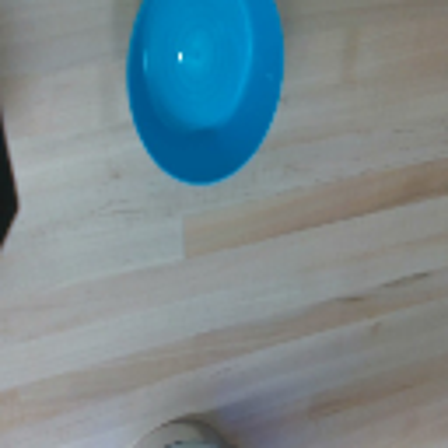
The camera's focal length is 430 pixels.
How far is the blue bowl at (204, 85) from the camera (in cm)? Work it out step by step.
Actual size: about 11.0 cm
Edge pixels: (127, 92), (278, 92)
Size in the image = 278 - 127 = 151 px
Distance from the camera = focal length * actual size / size in the image = 430 * 11.0 / 151 = 31.3 cm
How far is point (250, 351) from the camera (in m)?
0.44
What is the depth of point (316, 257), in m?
0.43
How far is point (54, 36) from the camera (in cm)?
29.5
